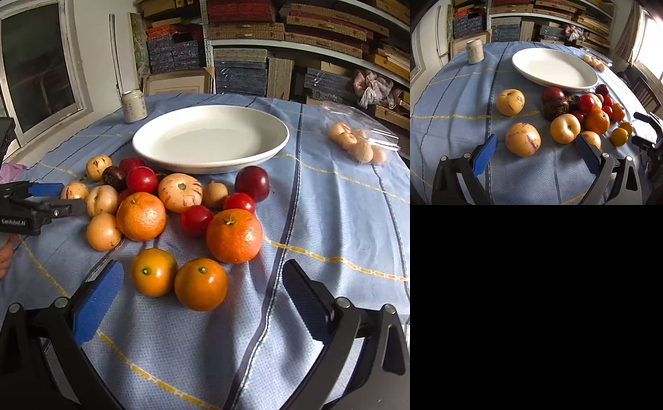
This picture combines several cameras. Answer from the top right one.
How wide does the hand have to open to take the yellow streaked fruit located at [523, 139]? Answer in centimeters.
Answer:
It measures about 4.3 centimeters.
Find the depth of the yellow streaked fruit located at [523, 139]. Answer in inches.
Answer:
Looks like 4.0 inches.
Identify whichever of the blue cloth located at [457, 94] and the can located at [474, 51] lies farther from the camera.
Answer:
That would be the can.
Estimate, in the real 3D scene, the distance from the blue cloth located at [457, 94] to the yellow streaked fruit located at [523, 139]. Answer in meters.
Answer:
approx 0.202 meters
